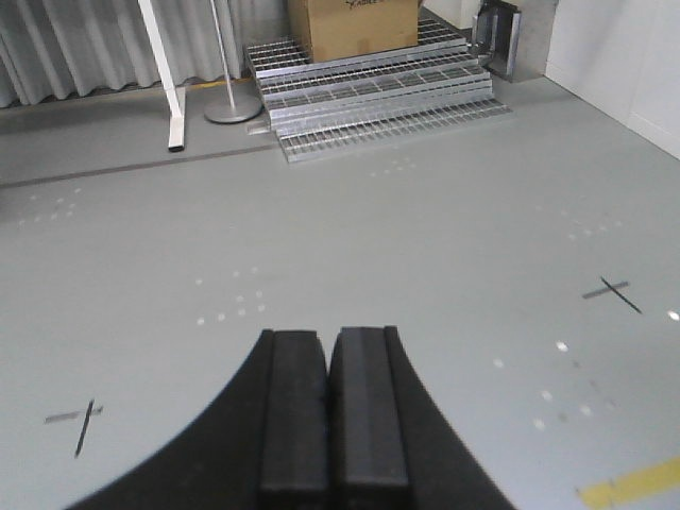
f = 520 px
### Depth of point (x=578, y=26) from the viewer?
approx. 224.1 cm

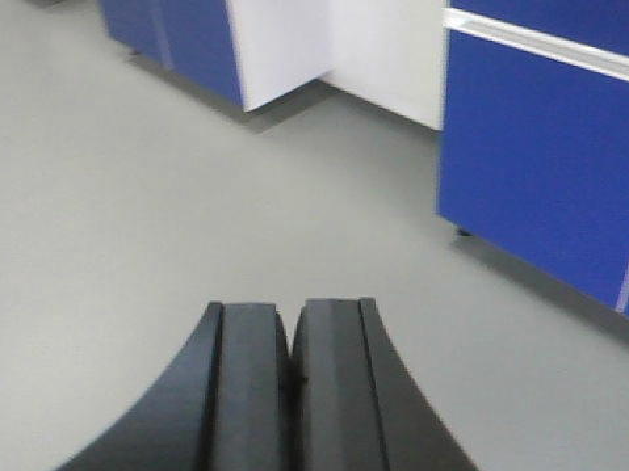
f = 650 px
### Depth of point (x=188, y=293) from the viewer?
approx. 137.0 cm

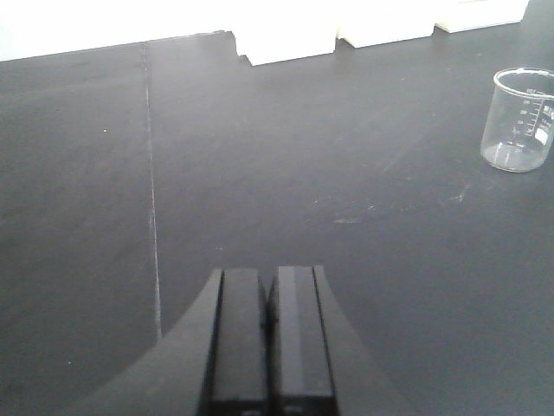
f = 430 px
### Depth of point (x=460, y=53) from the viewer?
approx. 61.0 cm

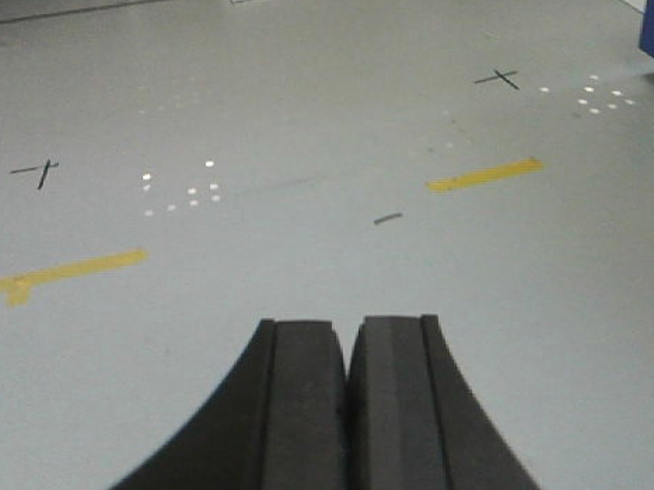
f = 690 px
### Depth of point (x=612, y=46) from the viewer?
approx. 209.1 cm

